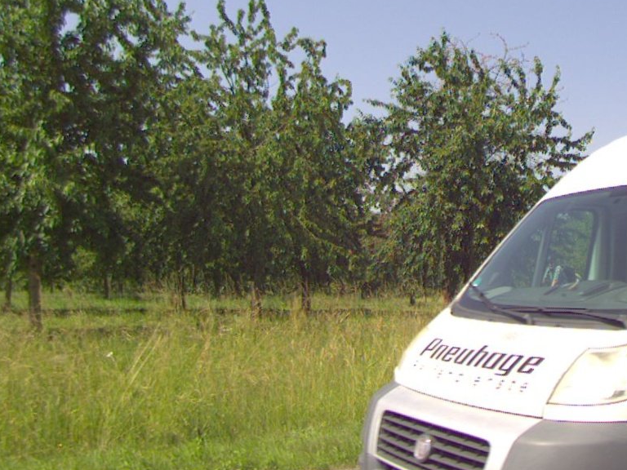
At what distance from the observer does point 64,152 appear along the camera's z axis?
52.6 feet

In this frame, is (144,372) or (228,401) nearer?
(228,401)

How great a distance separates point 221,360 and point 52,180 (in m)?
6.18

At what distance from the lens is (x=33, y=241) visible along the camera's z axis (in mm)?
14981

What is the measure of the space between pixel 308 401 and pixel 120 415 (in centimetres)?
197

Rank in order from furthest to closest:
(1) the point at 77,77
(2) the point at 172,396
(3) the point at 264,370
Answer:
1. (1) the point at 77,77
2. (3) the point at 264,370
3. (2) the point at 172,396

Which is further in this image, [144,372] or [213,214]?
[213,214]

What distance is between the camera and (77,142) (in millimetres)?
16262

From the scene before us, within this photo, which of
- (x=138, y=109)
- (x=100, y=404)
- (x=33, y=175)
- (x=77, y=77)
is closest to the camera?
(x=100, y=404)

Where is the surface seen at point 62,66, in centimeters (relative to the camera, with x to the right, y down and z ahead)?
(-436, -285, 1509)

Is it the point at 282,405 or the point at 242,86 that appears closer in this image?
the point at 282,405

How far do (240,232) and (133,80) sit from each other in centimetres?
373

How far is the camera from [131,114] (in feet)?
59.0

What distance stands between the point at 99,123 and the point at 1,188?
6.44 feet

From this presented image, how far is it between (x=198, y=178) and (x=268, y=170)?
3.55 meters

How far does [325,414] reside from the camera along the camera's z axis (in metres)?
8.56

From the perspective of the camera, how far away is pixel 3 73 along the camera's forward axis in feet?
47.1

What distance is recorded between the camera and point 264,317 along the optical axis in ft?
36.8

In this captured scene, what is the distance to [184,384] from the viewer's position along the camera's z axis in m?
8.42

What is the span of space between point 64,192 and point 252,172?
584 cm

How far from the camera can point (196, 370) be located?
9.65 metres

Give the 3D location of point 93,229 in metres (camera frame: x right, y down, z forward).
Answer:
(-3.80, -0.07, 14.82)

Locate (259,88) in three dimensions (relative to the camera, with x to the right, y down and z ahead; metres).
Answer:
(-1.28, -3.49, 20.50)
